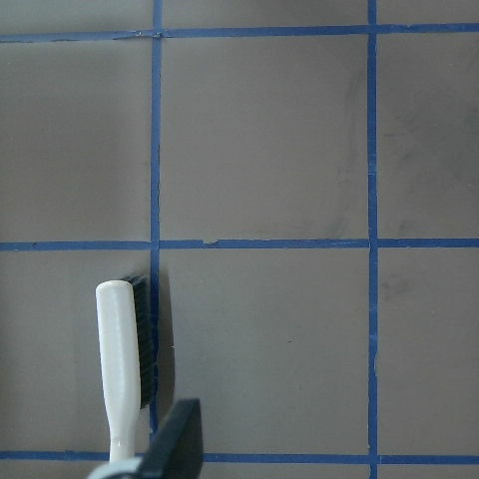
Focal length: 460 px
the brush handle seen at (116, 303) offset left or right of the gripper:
left: 202 millimeters
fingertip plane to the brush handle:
300 millimeters
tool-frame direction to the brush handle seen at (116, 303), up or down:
down
